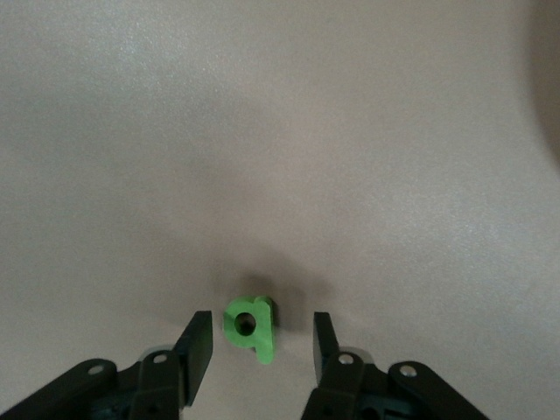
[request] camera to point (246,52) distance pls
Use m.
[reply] 0.152m
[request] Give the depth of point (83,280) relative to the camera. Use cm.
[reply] 16.8cm
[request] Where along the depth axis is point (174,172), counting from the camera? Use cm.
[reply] 16.0cm
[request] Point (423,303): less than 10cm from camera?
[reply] no
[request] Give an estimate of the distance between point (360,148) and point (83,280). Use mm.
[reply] 150mm
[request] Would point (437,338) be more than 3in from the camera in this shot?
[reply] yes
